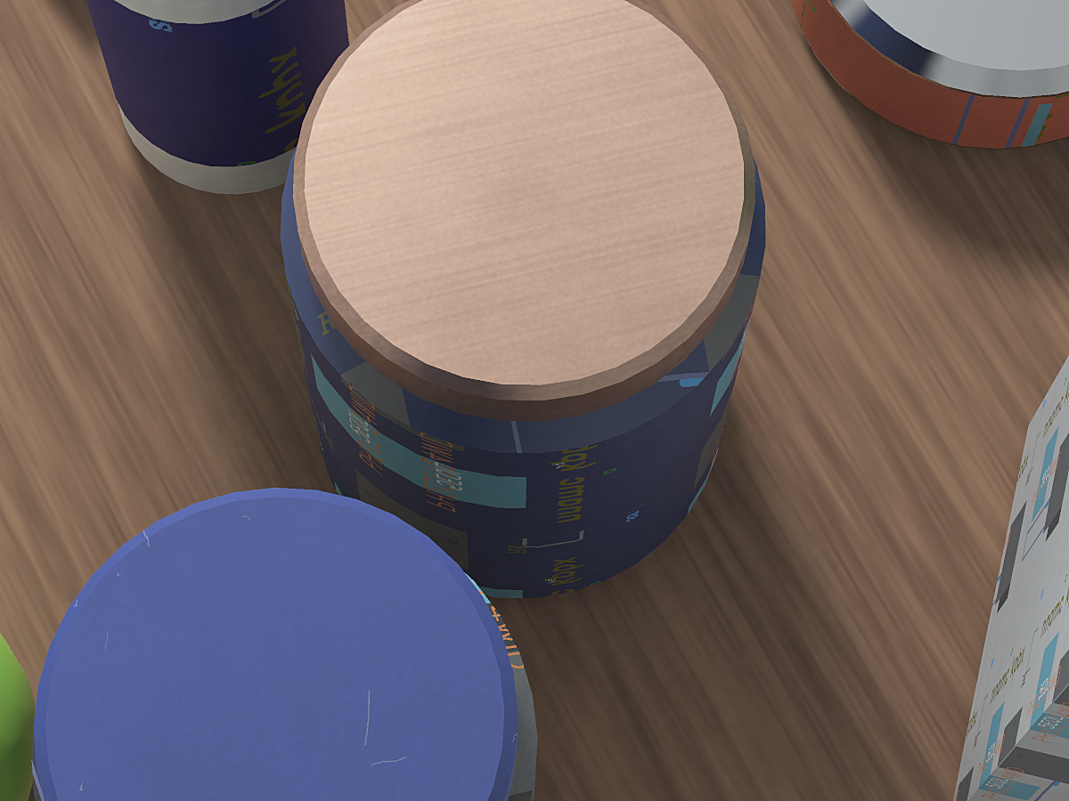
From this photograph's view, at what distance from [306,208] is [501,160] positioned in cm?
3.3

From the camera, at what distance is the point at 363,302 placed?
0.472 meters

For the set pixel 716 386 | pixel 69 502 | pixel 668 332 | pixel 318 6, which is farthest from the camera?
pixel 69 502

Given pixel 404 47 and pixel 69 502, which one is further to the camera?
pixel 69 502

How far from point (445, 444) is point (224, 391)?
12.0 centimetres

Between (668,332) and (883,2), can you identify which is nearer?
(668,332)

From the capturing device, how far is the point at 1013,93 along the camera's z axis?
586 millimetres

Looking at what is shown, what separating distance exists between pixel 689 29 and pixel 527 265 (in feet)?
0.537

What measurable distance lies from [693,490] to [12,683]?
0.135 metres

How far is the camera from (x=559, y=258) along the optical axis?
0.475 metres

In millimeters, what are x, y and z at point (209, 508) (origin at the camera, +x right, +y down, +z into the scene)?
(-48, 16, 433)

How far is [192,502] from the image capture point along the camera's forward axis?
591 millimetres

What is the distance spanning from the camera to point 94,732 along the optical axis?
42.2 cm

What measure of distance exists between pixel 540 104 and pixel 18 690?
15.1 centimetres

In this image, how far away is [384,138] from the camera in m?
0.481

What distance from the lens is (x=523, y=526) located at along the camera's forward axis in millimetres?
529

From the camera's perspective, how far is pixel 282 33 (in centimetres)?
54.9

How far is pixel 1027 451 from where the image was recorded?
58.7 cm

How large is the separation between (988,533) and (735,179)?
140 millimetres

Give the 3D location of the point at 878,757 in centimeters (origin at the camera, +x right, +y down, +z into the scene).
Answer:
(6.8, 7.0, 57.6)

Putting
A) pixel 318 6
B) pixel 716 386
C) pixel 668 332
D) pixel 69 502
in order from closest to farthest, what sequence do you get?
1. pixel 668 332
2. pixel 716 386
3. pixel 318 6
4. pixel 69 502

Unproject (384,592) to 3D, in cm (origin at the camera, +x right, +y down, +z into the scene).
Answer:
(-2.2, 2.8, 42.9)

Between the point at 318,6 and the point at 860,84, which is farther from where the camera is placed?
the point at 860,84
